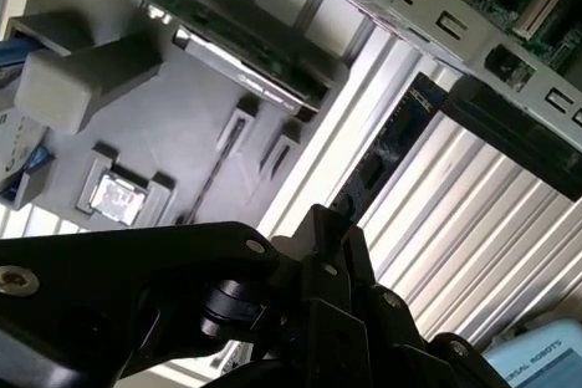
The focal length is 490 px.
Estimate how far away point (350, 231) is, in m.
0.147
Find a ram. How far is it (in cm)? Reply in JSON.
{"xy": [384, 147], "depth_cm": 14.7}
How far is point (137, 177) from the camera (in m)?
0.378
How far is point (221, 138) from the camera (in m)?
0.359
